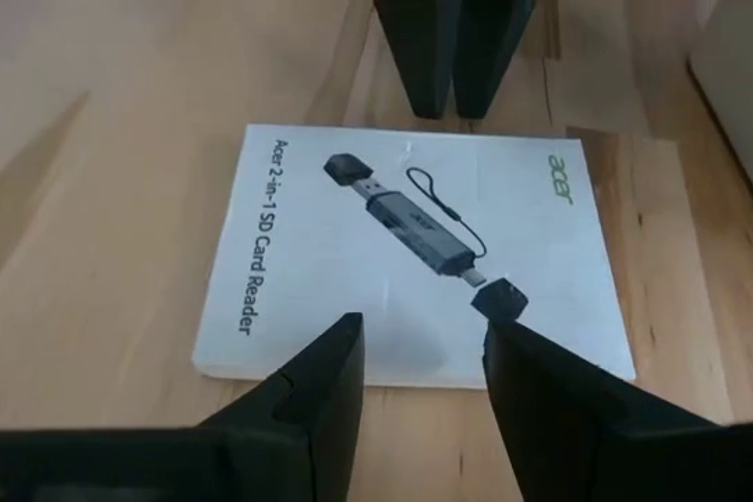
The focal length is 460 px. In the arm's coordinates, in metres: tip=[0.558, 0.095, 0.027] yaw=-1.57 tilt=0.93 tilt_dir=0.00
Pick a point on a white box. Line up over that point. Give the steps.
White box: pixel (314, 265)
Spot straight below the gripper: (425, 349)
Offset right in the image ≈ -0.031 m
Offset up in the image ≈ 0.024 m
Image right, in the arm's axes = (cos(yaw), sin(yaw)) = (cos(-1.57), sin(-1.57)) = (0.001, -1.000)
Image up, in the arm's axes = (-sin(yaw), cos(yaw)) = (1.000, 0.001)
Move = offset right × image right + offset up × image up = -0.031 × (0.001, -1.000) + 0.024 × (1.000, 0.001) = (0.024, 0.031) m
Goal = tip + move = (0.558, 0.095) + (0.024, 0.031) = (0.582, 0.126) m
Distance to move = √(0.024² + 0.031²) = 0.039 m
Already lined up (within 0.02 m)? 0.039 ≥ 0.02, so no
